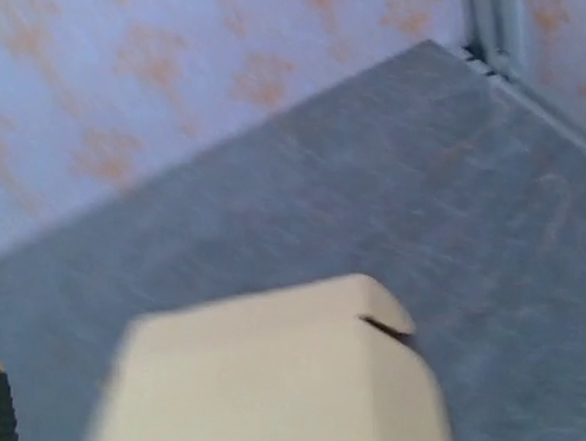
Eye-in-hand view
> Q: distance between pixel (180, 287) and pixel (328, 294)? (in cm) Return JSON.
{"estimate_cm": 12.2}
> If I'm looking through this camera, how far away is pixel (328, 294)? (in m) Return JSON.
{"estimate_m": 0.350}
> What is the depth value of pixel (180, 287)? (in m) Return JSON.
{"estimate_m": 0.426}
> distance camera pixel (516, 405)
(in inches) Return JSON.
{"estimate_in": 12.1}
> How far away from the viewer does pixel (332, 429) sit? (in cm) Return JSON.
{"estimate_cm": 29.4}
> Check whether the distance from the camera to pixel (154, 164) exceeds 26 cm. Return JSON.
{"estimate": true}
